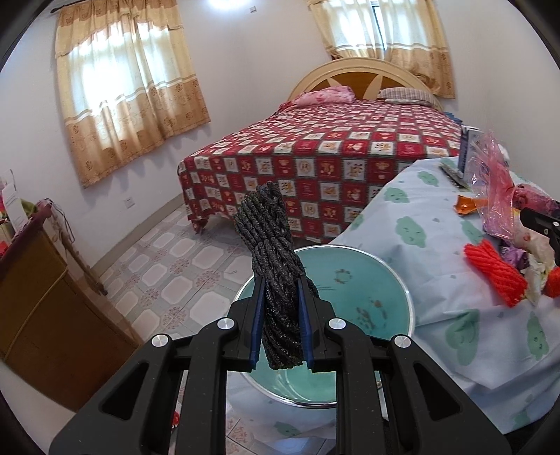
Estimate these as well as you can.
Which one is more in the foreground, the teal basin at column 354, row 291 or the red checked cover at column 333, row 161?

the teal basin

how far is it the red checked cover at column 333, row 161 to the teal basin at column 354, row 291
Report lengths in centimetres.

53.7 centimetres

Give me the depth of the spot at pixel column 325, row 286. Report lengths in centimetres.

35.3 centimetres

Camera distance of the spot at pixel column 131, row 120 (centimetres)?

135.5 centimetres

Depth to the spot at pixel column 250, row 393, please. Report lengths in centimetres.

33.4 centimetres

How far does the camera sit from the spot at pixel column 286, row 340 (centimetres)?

10.1 centimetres

